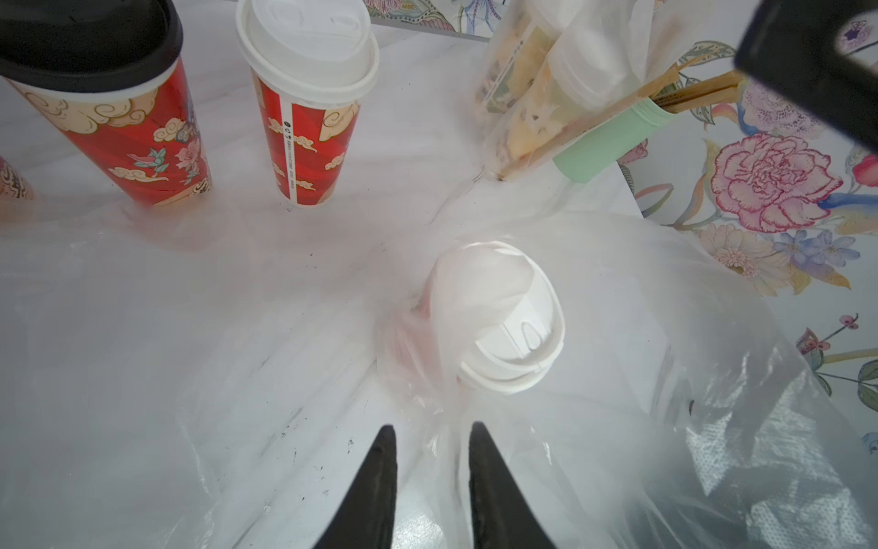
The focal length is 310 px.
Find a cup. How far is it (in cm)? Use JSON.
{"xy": [309, 44], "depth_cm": 18.8}
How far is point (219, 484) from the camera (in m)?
0.242
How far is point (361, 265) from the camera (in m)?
0.342
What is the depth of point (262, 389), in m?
0.272
